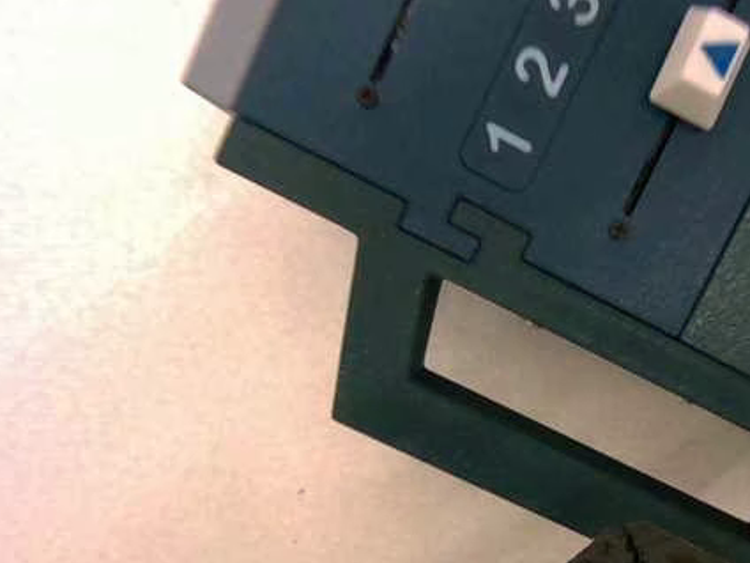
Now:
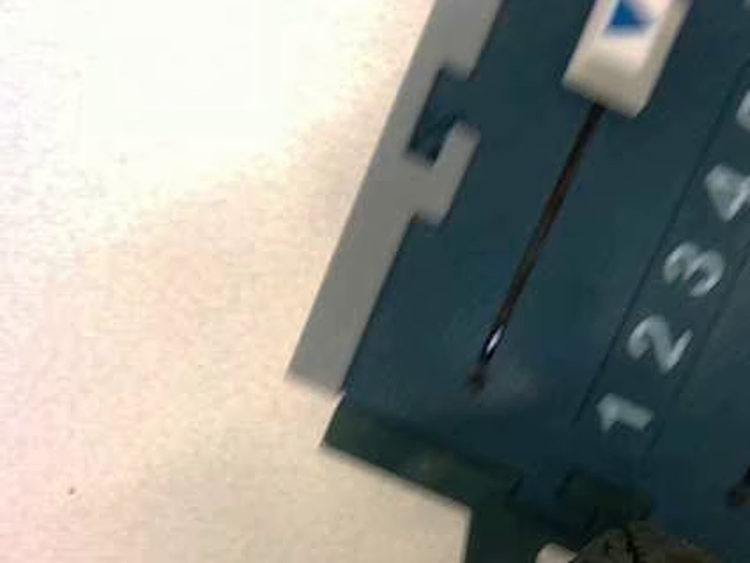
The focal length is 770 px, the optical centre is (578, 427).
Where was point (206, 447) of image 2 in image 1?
[8, 456]
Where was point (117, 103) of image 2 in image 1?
out of view
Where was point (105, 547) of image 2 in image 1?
out of view
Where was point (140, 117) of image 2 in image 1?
out of view
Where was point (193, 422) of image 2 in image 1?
out of view
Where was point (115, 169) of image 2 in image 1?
out of view
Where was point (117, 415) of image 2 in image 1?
out of view
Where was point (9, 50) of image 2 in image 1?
out of view
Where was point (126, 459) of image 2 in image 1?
out of view
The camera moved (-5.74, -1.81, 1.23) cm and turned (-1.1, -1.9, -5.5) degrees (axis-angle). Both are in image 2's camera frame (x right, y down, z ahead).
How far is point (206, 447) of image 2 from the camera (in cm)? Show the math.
Same point in image 1: (8, 456)
Lens distortion: too large to triangulate
Depth by eye ≈ 23.0 cm
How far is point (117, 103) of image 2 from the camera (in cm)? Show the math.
Same point in image 1: out of view, so can't triangulate
Depth by eye ≈ 20.9 cm
